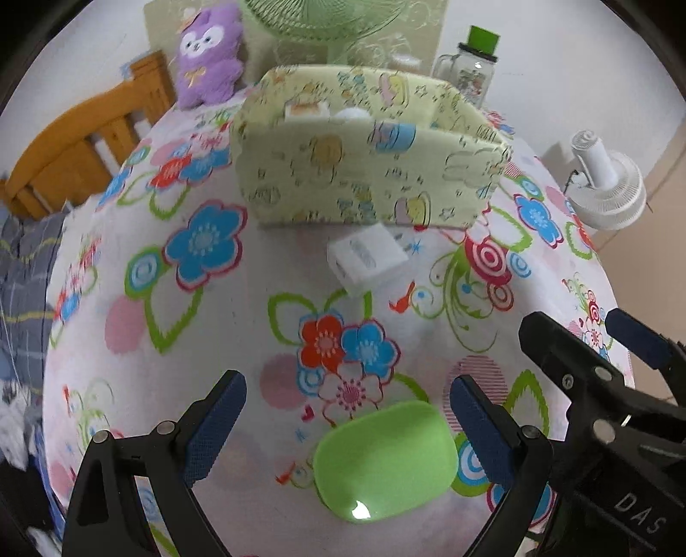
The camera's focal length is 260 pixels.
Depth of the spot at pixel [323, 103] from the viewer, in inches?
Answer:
roughly 8.6 inches
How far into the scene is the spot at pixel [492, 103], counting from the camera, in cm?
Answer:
roughly 43.8 centimeters
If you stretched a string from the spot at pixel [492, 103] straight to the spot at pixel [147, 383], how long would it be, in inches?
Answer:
roughly 31.5 inches
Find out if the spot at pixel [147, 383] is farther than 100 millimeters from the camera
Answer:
yes
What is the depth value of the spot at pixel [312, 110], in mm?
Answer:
roughly 209 millimeters
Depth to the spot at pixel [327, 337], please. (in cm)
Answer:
roughly 17.8 centimeters
